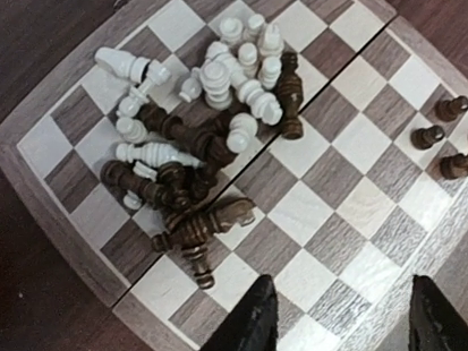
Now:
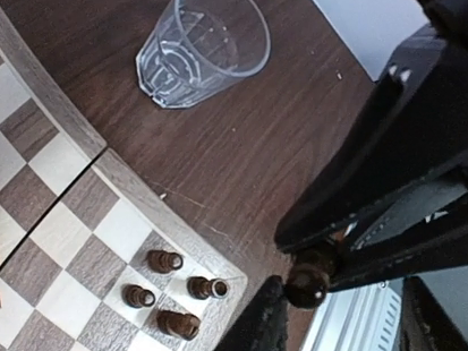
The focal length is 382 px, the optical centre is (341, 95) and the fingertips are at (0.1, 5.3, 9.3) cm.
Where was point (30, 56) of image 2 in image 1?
out of view
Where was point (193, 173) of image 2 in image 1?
out of view
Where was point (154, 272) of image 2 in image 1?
[440, 120]
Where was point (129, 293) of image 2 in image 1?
[416, 138]
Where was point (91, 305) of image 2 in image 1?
[382, 144]
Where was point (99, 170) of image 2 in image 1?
[392, 32]
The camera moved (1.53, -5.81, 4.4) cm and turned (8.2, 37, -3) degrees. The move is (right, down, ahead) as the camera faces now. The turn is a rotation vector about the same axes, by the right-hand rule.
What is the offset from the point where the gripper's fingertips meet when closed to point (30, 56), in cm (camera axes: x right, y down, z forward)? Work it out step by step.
Same point in image 1: out of view, so can't triangulate
Depth by eye ≈ 19.1 cm
Right of the camera ≈ -20.3 cm
Down from the camera ≈ -2.6 cm
From the fingertips = (right, down, depth) - fingertips = (-20.3, -2.6, 19.1) - (0.1, 5.3, 9.3) = (-20.4, -7.9, 9.8) cm
Between the fingers? no
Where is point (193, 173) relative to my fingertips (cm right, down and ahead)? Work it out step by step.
Same point in image 1: out of view, so can't triangulate
Depth by eye ≈ 29.1 cm
Right of the camera ≈ -12.1 cm
Down from the camera ≈ 6.3 cm
From the fingertips = (right, down, depth) - fingertips = (-12.1, 6.3, 29.1) - (0.1, 5.3, 9.3) = (-12.2, 1.0, 19.8) cm
Between the fingers? no
